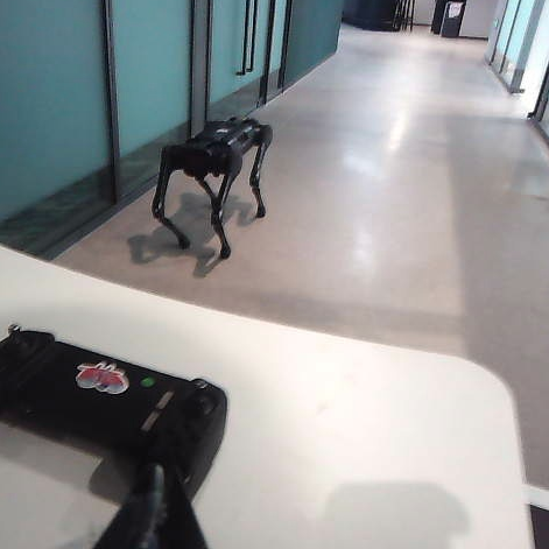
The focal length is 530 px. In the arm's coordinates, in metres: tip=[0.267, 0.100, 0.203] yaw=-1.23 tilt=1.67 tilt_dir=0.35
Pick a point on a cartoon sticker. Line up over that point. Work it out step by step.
Cartoon sticker: pixel (101, 377)
Where the gripper would land: below the picture
Error right in the picture ≈ -0.082 m
Error up in the picture ≈ 0.293 m
Picture right, in the arm's axes = (cos(yaw), sin(yaw)) = (cos(-1.23), sin(-1.23)) = (0.334, -0.942)
Picture up, in the arm's axes = (-sin(yaw), cos(yaw)) = (0.942, 0.334)
Move = error right · picture right + error up · picture up = -0.082 · (0.334, -0.942) + 0.293 · (0.942, 0.334) = (0.249, 0.175) m
Target = tip + move = (0.267, 0.100) + (0.249, 0.175) = (0.516, 0.275) m
Distance to move = √(0.249² + 0.175²) = 0.304 m
Lined up already (within 0.02 m)? 0.304 ≥ 0.02, so no
